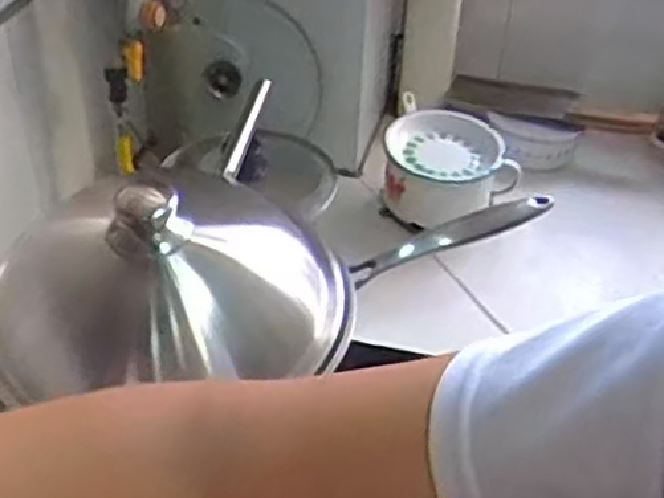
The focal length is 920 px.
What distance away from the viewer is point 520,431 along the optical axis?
295mm

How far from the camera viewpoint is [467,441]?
0.985 ft

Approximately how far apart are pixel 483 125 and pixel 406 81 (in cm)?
20.7

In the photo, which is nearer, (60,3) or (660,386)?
(660,386)

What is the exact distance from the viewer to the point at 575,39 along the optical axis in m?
1.49

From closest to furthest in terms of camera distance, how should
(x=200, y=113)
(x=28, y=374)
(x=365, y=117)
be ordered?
(x=28, y=374), (x=200, y=113), (x=365, y=117)

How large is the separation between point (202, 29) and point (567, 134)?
52.8cm

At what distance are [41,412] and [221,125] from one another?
91.9 centimetres

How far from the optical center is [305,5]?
1194 mm

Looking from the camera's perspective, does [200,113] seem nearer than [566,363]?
No

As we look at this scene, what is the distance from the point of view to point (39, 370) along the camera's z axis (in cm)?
74.2

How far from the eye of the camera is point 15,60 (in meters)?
0.97

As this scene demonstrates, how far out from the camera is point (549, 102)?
52.76 inches

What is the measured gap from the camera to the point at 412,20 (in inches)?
51.58

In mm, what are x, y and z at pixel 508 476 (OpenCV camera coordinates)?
(56, 73, 291)

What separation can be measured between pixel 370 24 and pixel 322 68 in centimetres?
9.0

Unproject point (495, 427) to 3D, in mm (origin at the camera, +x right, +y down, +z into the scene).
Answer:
(53, 58, 299)

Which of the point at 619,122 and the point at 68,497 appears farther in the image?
the point at 619,122

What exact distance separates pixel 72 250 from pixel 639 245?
0.79 m

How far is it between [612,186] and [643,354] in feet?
3.44

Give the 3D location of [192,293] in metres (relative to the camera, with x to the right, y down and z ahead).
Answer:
(-0.116, 0.037, 0.769)

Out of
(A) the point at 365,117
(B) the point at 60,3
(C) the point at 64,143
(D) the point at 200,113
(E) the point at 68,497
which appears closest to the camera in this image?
(E) the point at 68,497

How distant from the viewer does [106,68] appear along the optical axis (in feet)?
3.27
